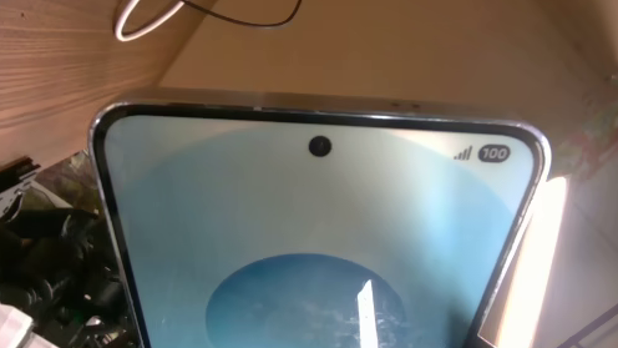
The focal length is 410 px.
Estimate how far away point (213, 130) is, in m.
0.062
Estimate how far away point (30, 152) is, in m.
0.559
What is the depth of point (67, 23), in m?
0.410
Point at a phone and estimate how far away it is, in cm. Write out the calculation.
Location: (318, 215)
Opposite edges: (120, 260), (508, 260)
Size in the image = 508 − 120 = 388 px
True size ≈ 7.1 cm
Distance from the camera = focal length × true size / size in the image = 410 × 7.1 / 388 = 7.5 cm
